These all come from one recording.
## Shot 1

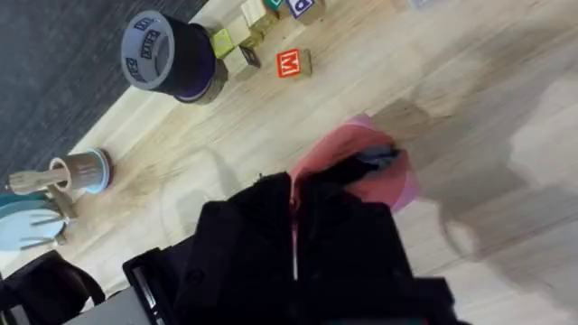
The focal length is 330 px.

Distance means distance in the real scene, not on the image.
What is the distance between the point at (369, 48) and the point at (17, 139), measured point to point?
roughly 311.1 centimetres
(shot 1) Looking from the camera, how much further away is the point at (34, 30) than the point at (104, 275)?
roughly 170.1 centimetres
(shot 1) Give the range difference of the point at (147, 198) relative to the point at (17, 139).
roughly -199.6 centimetres
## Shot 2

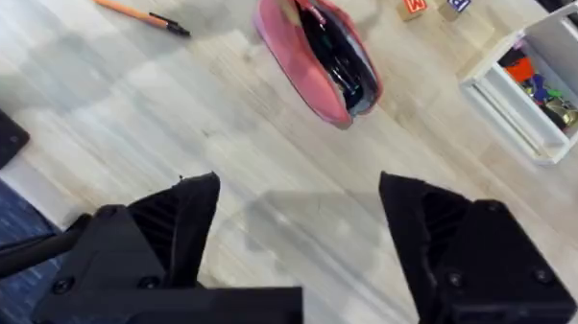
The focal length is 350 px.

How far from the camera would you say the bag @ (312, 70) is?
roughly 47.2 centimetres
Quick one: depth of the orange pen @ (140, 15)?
roughly 51.7 centimetres
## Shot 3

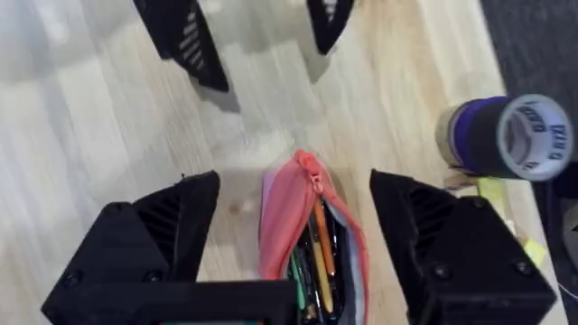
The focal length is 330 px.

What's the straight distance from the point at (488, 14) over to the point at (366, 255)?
roughly 152.3 centimetres
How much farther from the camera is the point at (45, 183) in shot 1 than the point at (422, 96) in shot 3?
10.4 centimetres
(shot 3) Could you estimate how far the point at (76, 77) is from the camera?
roughly 37.8 centimetres
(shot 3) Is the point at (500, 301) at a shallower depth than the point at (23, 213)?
yep
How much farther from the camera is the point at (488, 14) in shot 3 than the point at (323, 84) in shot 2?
96.4 centimetres
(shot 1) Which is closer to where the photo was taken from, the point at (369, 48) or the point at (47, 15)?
the point at (369, 48)
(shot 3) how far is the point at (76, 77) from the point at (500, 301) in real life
roughly 43.8 centimetres
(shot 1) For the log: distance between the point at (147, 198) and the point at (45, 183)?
roughly 16.8 centimetres
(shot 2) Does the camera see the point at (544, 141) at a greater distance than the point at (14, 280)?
nope
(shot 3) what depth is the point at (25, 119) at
roughly 36.7 centimetres
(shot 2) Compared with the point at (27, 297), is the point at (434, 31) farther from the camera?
nope
